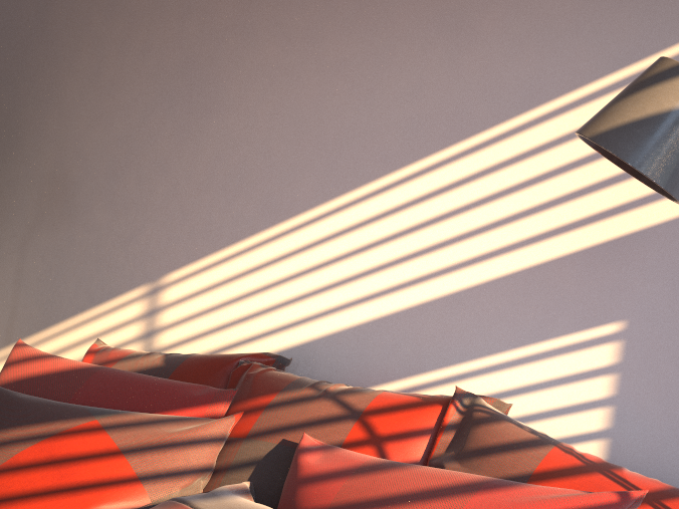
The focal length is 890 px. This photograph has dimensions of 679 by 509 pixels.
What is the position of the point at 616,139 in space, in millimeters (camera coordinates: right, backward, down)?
(397, -1308, -164)

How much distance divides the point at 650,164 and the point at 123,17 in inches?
91.4

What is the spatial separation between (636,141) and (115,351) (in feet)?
5.87

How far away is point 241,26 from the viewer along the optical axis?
277 cm

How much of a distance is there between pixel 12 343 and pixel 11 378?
3.88 ft

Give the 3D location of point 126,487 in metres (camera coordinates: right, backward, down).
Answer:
(-0.45, -1.82, 0.49)

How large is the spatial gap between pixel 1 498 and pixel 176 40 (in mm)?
1675

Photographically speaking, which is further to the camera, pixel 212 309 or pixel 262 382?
pixel 212 309

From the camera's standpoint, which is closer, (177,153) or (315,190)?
(315,190)

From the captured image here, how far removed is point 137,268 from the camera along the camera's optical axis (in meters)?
2.97

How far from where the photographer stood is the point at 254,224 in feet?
8.66

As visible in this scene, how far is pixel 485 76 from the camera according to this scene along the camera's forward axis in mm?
2195

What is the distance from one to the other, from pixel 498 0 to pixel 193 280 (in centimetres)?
123

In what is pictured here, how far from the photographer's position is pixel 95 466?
1.86m

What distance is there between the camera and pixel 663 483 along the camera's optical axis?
163 cm

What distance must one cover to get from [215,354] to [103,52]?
1.35m

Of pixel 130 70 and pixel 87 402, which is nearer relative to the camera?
pixel 87 402

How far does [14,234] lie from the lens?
11.4ft

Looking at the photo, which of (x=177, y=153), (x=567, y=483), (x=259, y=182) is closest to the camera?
(x=567, y=483)

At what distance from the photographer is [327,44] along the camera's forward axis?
99.8 inches

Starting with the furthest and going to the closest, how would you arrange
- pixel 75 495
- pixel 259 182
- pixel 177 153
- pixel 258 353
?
1. pixel 177 153
2. pixel 259 182
3. pixel 258 353
4. pixel 75 495

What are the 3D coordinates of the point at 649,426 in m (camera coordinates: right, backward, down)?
(0.65, -1.83, 0.36)

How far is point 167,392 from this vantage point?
216 centimetres
